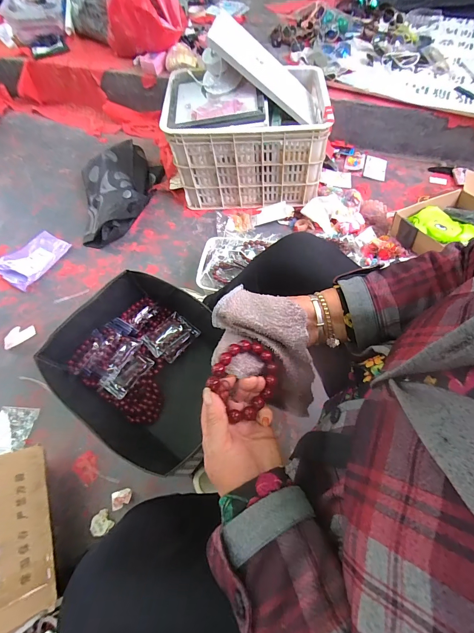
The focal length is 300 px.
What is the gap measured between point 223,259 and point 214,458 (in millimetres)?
609

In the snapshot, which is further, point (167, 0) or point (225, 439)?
point (167, 0)

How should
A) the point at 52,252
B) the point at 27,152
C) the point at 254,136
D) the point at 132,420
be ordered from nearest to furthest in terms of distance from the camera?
1. the point at 132,420
2. the point at 254,136
3. the point at 52,252
4. the point at 27,152

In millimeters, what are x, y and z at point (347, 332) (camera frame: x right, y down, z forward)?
(140, 19, 356)

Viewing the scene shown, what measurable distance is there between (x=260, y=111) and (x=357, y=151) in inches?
22.59

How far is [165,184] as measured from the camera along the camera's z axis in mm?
1155

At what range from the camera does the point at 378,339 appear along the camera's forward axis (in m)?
0.347

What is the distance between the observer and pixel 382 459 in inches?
8.09

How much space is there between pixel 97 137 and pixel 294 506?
1.633 meters

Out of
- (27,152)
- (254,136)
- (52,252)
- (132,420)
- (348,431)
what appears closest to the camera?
(348,431)

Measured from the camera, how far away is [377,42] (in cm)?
115.9

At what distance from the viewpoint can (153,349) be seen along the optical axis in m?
0.821

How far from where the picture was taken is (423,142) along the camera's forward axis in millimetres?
1062

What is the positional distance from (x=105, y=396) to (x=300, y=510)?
65.1 centimetres

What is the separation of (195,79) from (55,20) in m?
1.039

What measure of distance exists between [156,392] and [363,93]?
1265 millimetres

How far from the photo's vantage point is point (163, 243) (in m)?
1.060

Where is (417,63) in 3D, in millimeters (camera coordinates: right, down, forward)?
(734, -1027, 1084)

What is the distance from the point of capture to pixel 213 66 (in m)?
0.869

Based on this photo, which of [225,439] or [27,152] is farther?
[27,152]

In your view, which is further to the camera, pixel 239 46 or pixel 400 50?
pixel 400 50

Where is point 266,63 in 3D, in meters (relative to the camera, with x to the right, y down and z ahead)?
(0.095, -0.767, 0.859)

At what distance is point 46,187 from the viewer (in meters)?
1.266
